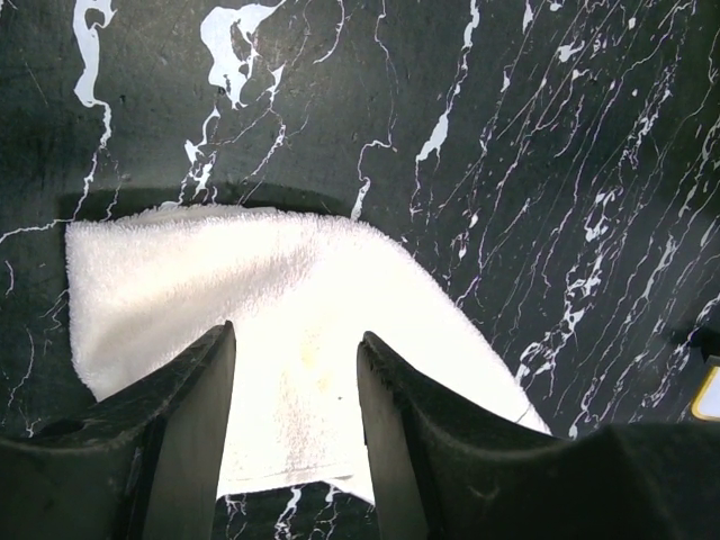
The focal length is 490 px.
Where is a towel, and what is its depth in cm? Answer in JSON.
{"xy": [180, 269], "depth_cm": 20.9}
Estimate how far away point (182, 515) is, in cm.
9.4
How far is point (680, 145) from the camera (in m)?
0.376
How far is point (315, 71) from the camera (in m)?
0.222
